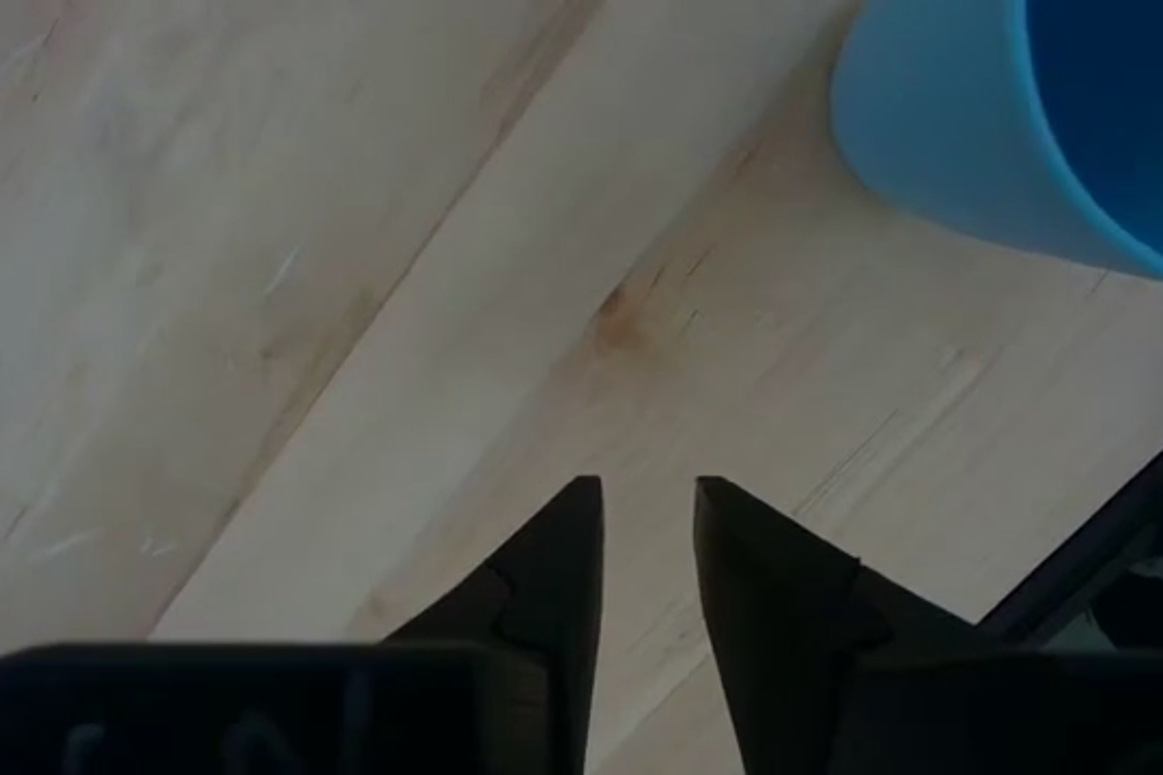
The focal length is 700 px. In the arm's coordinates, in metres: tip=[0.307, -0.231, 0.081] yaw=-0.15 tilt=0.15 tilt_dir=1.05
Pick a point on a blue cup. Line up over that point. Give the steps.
Blue cup: at (1131, 164)
Spot straight below the gripper: (609, 396)
Error right in the picture ≈ 0.101 m
Error up in the picture ≈ 0.058 m
Picture right, in the arm's axes = (cos(yaw), sin(yaw)) = (cos(-0.15), sin(-0.15)) = (0.989, -0.149)
Picture up, in the arm's axes = (-sin(yaw), cos(yaw)) = (0.149, 0.989)
Move = error right · picture right + error up · picture up = 0.101 · (0.989, -0.149) + 0.058 · (0.149, 0.989) = (0.109, 0.042) m
New position = tip + move = (0.307, -0.231) + (0.109, 0.042) = (0.416, -0.189) m
Length of the move = √(0.109² + 0.042²) = 0.117 m
Lined up to begin with (within 0.02 m)? 0.117 ≥ 0.02, so no
